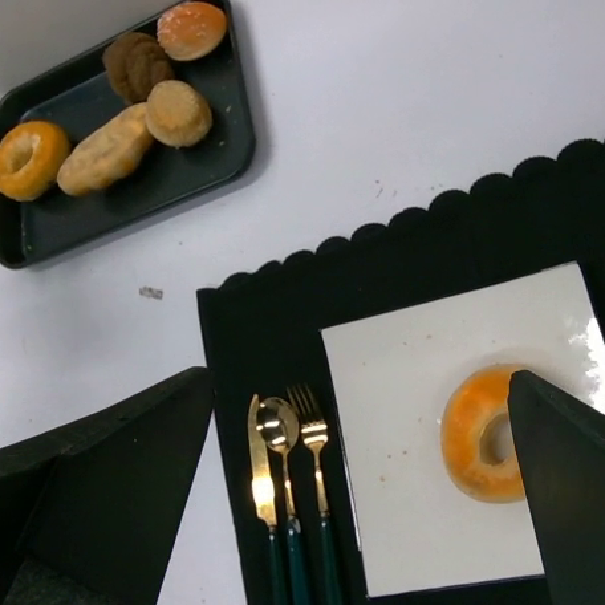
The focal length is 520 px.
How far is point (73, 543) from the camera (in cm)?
8.4
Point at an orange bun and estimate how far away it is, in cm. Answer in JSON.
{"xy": [194, 27], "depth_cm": 53.3}
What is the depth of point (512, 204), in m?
0.427
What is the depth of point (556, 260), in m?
0.405
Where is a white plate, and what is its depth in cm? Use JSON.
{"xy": [400, 364], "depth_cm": 42.0}
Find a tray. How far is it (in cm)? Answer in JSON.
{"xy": [72, 96], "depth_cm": 62.4}
